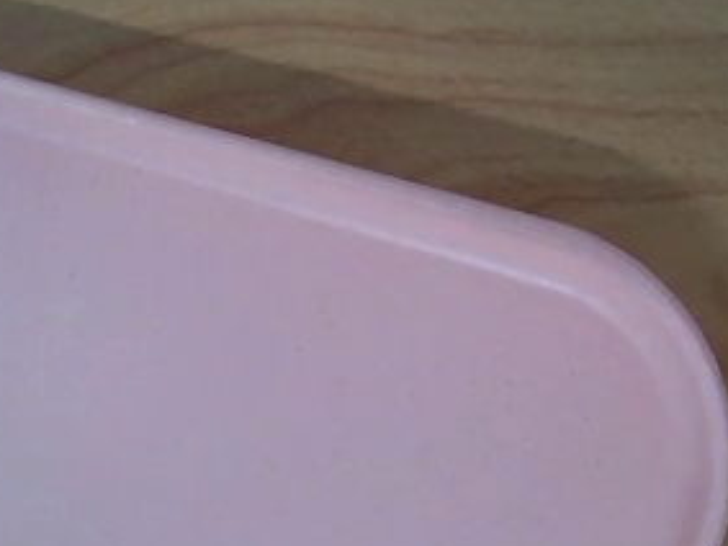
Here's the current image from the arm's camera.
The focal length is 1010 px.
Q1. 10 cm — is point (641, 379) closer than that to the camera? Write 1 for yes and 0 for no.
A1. 0

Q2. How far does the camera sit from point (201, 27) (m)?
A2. Approximately 0.186 m.

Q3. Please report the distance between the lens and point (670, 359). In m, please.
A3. Depth: 0.144 m.

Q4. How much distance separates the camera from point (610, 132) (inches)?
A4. It's roughly 6.2 in from the lens.

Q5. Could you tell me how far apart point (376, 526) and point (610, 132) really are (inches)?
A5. My estimate is 2.9 in.

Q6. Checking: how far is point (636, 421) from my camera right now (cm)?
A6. Estimated at 15.1 cm.

